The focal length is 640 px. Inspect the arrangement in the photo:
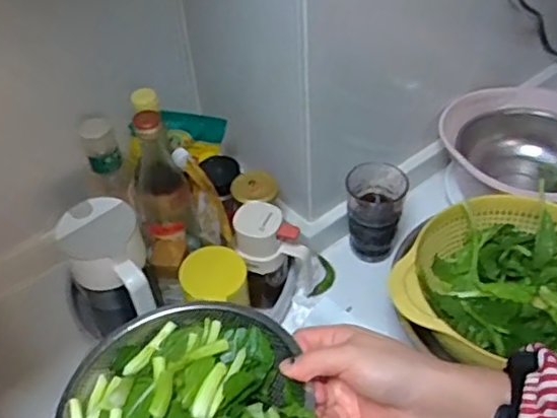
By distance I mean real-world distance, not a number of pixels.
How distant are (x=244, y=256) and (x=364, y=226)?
0.553ft

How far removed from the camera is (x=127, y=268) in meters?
0.618

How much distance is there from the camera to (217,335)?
1.610 feet

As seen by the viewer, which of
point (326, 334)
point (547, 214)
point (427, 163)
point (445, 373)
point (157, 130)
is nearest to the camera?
point (445, 373)

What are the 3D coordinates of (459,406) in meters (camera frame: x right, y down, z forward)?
(0.120, 0.131, 0.430)

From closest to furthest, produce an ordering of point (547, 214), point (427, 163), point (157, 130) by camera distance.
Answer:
point (157, 130) < point (547, 214) < point (427, 163)

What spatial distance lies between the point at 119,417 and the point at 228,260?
0.267 meters

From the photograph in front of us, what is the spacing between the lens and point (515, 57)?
1054mm

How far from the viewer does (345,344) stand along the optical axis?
0.458m

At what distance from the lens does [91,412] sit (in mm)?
485

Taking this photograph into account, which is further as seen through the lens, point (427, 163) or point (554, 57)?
point (554, 57)

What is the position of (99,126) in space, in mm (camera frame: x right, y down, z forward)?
(-210, -97, 740)

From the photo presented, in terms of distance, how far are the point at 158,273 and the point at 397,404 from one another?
35.7 cm

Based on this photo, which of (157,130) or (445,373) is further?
(157,130)

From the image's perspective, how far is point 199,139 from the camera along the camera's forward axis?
0.811 metres

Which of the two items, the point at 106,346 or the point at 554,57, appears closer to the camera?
the point at 106,346

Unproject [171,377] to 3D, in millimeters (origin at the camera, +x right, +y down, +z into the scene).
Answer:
(-77, 122, 457)

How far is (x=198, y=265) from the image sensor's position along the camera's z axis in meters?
0.696

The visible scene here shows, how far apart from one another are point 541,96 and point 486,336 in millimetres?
372

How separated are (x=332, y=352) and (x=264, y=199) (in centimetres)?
33.6

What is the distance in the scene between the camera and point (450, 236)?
79.2 centimetres

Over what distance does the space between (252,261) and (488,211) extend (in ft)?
0.991

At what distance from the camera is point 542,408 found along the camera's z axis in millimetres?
402
